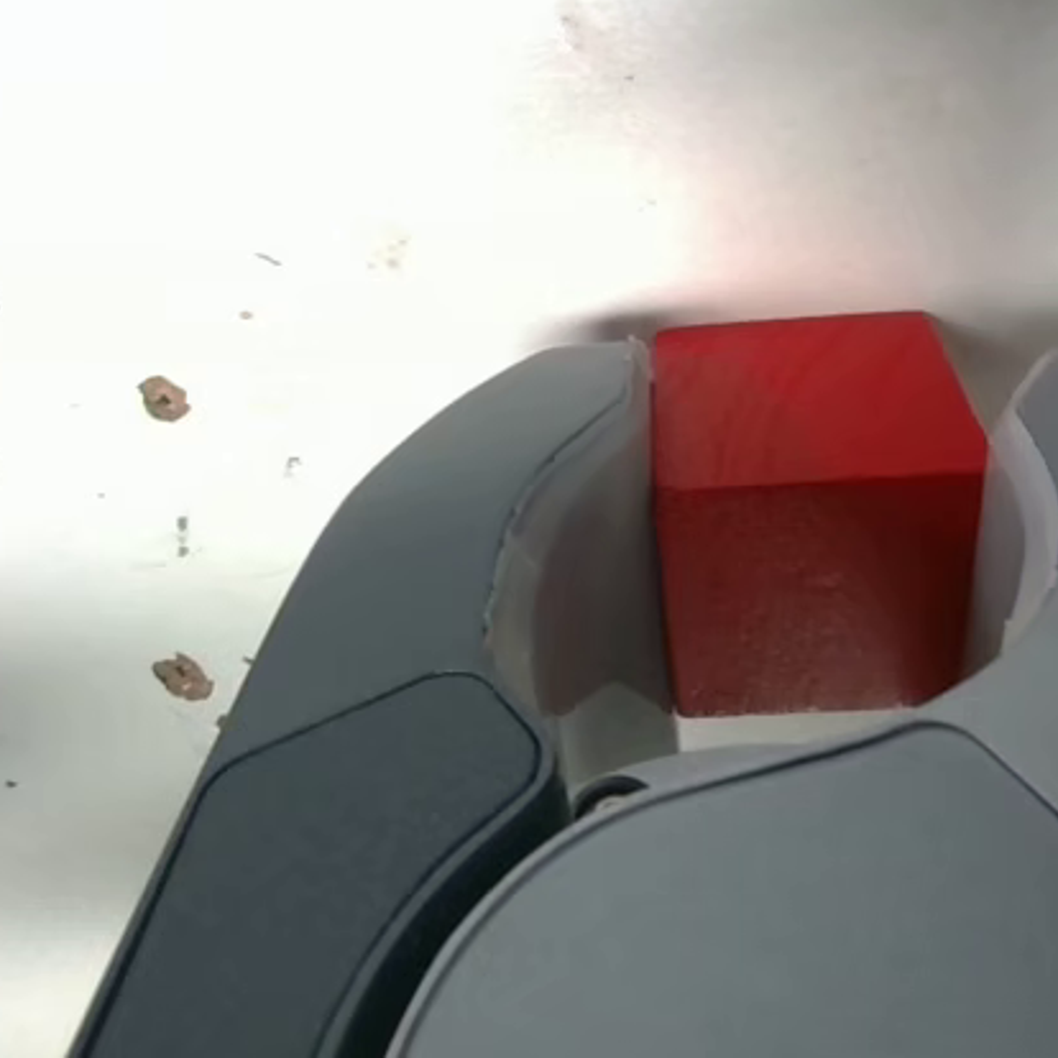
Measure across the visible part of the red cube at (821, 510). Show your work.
Actual size ≈ 5.4 cm
Edges: (813, 318), (831, 709)
Size in pixels = √((831 − 813)² + (709 − 318)²) = 391 px
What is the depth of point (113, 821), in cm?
21.9
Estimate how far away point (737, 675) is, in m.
0.126
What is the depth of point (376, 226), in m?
0.139
